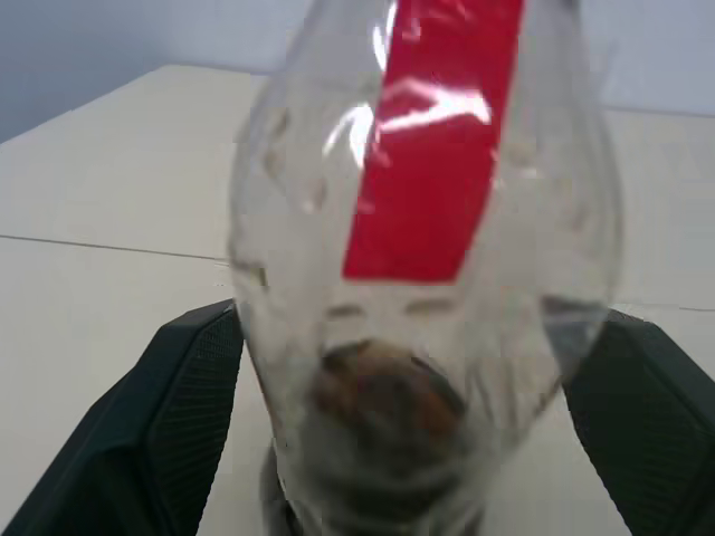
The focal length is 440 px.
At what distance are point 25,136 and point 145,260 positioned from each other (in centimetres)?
20.7

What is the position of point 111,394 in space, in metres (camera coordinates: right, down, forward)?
(-0.036, 0.018, 0.063)

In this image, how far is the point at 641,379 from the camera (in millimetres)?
70

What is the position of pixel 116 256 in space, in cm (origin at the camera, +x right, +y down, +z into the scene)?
(-11.5, -0.7, 21.0)

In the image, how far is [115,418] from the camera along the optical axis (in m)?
0.060

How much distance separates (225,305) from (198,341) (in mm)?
16

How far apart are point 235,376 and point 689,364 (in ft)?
0.260

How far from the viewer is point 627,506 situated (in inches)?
2.80

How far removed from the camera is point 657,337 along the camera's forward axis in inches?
2.94

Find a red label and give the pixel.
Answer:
(431, 144)

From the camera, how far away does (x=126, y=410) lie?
0.199 ft

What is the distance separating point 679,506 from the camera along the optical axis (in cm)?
6.2

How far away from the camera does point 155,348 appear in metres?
0.071

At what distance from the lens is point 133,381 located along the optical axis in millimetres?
65
